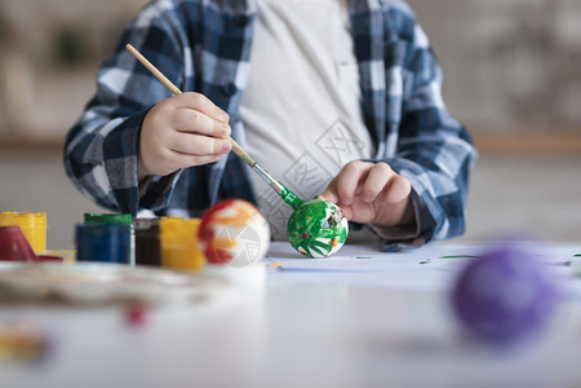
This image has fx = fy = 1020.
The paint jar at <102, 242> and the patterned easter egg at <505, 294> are 29.4 centimetres apart.
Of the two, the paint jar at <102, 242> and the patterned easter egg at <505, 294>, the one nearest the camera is the patterned easter egg.
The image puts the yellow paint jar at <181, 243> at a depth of 72.4 centimetres.
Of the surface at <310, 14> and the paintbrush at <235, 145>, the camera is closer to the paintbrush at <235, 145>.
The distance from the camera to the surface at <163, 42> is 107.7 centimetres.
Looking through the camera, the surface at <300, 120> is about 113.0 centimetres away.
